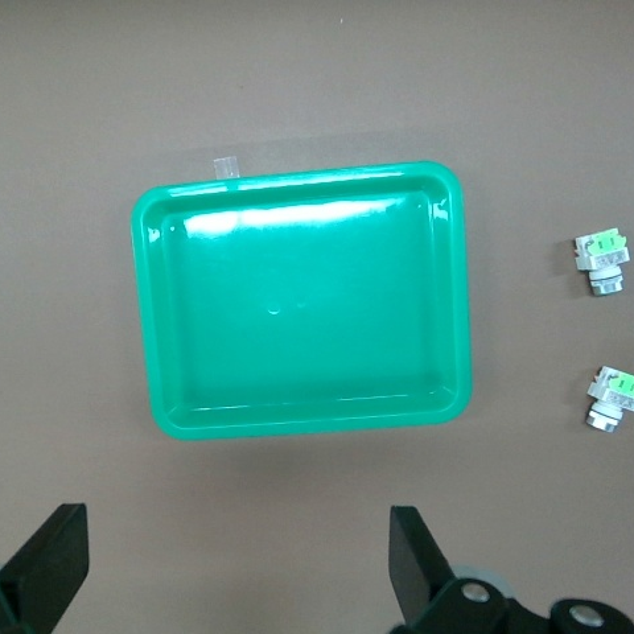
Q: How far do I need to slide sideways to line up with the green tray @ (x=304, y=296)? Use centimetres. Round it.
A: 4 cm right
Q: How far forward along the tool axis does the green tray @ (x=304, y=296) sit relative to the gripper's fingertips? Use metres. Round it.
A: about 0.38 m
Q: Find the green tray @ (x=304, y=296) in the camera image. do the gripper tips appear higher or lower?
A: lower
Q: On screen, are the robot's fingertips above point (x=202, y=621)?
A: yes
